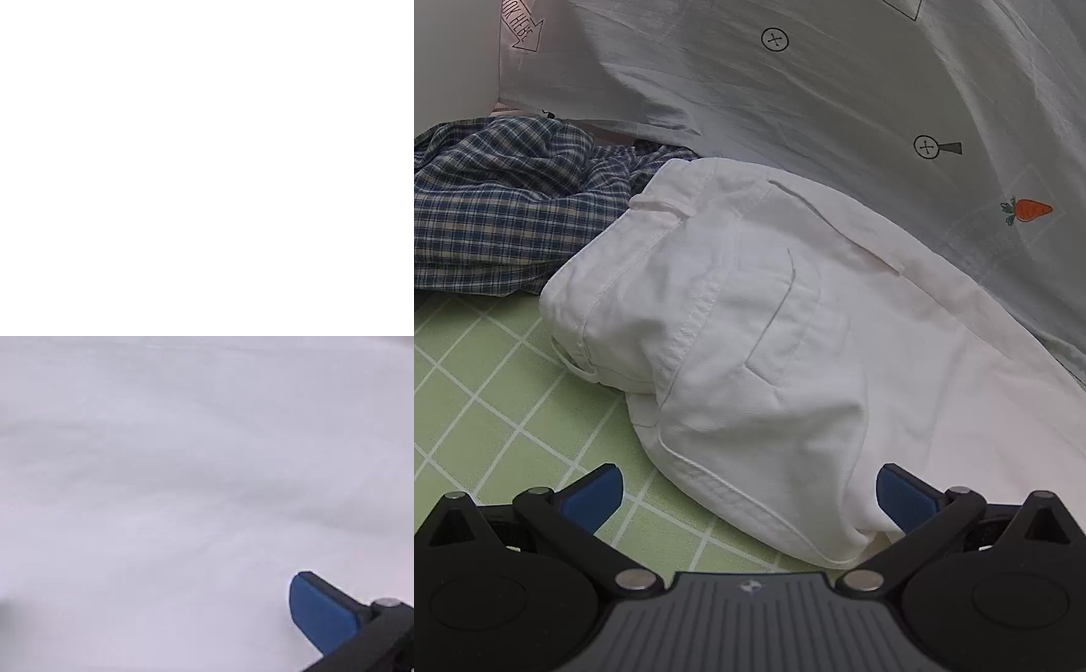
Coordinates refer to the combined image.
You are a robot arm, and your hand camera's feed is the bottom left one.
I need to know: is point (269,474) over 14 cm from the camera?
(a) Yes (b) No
(a) Yes
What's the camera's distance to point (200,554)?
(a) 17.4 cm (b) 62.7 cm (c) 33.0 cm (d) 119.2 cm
(a) 17.4 cm
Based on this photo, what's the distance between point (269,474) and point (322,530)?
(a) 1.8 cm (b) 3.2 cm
(b) 3.2 cm
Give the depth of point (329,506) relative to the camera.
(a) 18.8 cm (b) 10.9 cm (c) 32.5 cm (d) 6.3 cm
(a) 18.8 cm
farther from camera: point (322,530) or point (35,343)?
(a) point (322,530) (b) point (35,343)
(b) point (35,343)
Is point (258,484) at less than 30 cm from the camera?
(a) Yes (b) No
(a) Yes
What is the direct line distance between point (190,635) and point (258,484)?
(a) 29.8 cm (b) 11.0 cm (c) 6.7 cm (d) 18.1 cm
(c) 6.7 cm
